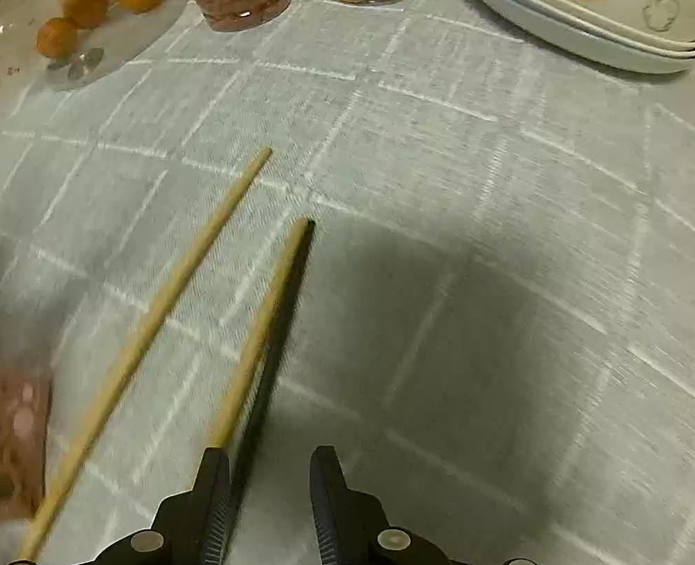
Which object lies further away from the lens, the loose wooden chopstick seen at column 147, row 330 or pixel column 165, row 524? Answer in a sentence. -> Of the loose wooden chopstick seen at column 147, row 330 and pixel column 165, row 524, the one farther from the camera is the loose wooden chopstick seen at column 147, row 330.
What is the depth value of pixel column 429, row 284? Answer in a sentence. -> Looking through the camera, pixel column 429, row 284 is about 15.3cm away.
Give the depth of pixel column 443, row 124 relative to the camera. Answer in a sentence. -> The camera is separated from pixel column 443, row 124 by 17.9cm.
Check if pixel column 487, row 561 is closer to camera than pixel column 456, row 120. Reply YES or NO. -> YES
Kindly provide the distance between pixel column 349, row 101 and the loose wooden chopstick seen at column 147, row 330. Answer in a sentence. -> Pixel column 349, row 101 and the loose wooden chopstick seen at column 147, row 330 sit about 13.7cm from each other.
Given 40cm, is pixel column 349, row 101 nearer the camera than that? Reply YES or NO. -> YES
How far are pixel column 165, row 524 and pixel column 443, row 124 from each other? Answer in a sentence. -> The 3D distance between pixel column 165, row 524 and pixel column 443, row 124 comes to 18.0cm.
